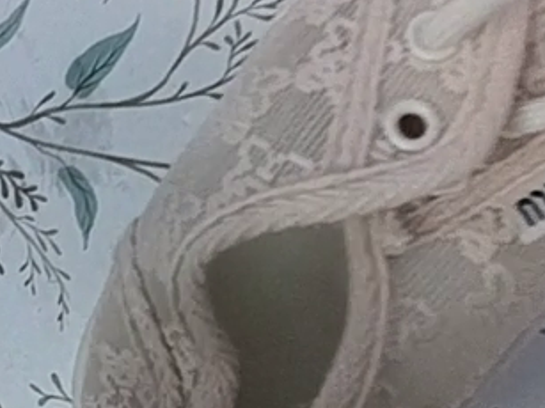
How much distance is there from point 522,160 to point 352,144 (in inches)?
1.12

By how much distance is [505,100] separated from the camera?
91 millimetres

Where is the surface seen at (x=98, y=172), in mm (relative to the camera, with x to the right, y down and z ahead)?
(-53, -10, 179)

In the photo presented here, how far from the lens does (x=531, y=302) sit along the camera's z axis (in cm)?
9.3

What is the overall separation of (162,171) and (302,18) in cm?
8.2

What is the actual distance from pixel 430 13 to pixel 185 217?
5.3 centimetres

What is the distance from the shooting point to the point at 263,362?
0.299ft

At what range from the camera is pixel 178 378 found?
90mm

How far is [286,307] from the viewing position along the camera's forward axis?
0.09 m

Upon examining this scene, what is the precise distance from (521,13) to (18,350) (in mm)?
174

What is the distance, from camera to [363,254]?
0.09m

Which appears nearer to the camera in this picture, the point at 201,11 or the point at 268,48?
the point at 268,48

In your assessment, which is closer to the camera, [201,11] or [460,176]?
[460,176]

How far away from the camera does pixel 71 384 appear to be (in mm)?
176

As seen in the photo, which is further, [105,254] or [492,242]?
[105,254]

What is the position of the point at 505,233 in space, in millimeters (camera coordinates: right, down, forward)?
(37, 5, 92)

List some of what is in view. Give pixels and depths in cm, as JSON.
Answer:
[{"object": "shoe", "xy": [352, 146], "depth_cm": 9.1}]

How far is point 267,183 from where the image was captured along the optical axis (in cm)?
9.1
